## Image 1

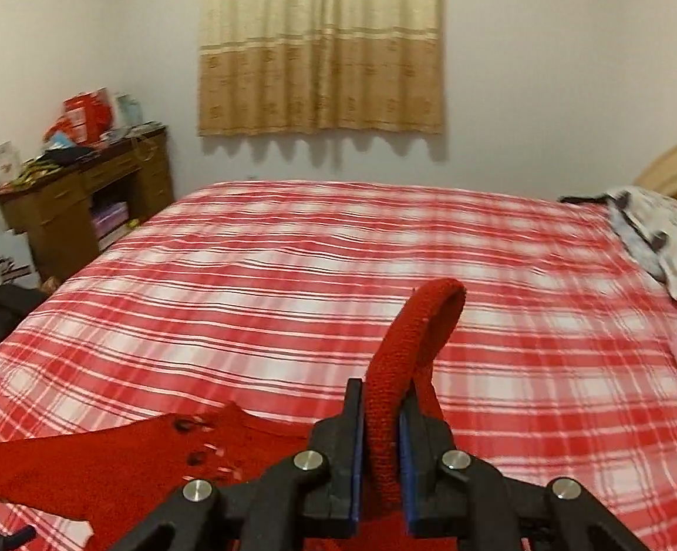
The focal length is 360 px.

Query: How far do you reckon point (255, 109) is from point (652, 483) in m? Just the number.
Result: 2.33
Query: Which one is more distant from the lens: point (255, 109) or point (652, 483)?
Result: point (255, 109)
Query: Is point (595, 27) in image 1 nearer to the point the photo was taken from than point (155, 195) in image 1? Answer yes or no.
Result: yes
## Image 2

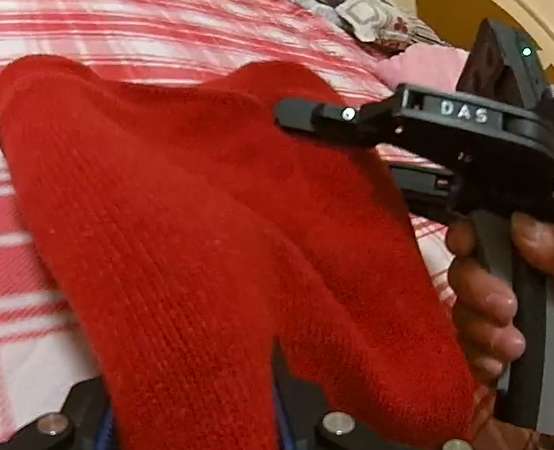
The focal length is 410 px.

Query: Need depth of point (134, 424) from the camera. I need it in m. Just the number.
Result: 0.08
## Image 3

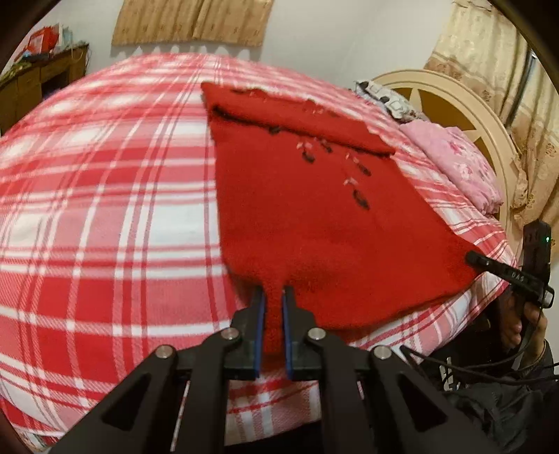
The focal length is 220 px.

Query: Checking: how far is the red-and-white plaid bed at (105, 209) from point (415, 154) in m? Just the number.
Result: 0.82
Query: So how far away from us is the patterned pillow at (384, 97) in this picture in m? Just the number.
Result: 1.00
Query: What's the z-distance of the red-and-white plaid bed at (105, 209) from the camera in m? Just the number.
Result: 0.14
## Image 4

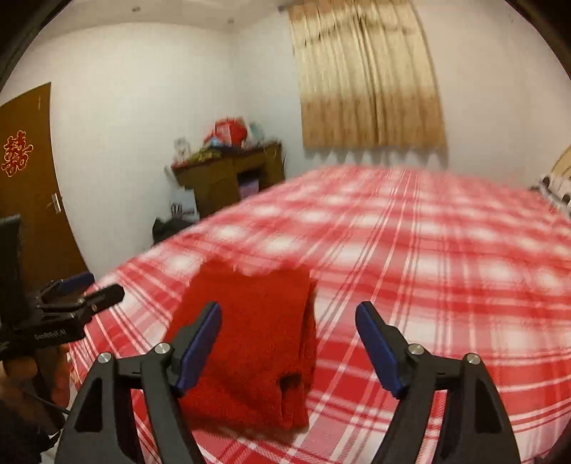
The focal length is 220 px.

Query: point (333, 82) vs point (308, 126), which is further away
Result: point (308, 126)
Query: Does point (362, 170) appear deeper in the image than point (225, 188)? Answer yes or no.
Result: no
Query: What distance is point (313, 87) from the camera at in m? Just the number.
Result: 1.92
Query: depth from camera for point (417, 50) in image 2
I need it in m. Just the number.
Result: 0.85
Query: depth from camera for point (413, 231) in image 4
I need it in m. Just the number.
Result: 0.46
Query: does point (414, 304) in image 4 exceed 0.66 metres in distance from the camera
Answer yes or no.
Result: no
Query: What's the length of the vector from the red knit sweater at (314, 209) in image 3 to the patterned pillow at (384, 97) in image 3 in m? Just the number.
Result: 1.35
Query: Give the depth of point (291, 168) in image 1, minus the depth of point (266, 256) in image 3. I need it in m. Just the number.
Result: 2.05
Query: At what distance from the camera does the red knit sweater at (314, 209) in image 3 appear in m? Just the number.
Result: 0.20
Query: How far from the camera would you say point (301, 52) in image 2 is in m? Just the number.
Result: 0.71
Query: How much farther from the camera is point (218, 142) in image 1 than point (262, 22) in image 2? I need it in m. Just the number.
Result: 1.44
